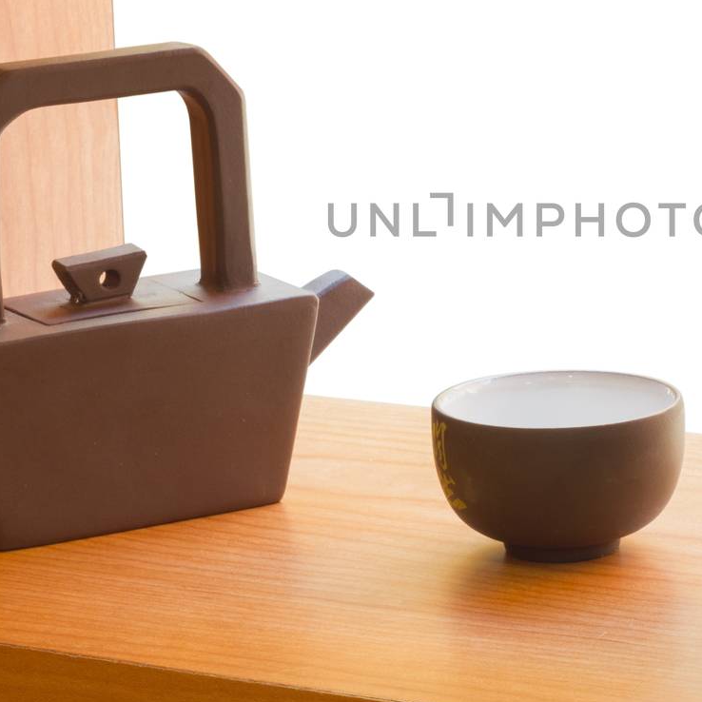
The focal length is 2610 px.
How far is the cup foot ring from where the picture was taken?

763 millimeters

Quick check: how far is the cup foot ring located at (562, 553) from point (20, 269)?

236 millimeters

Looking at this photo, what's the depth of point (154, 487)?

797 millimeters

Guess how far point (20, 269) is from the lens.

888 millimeters

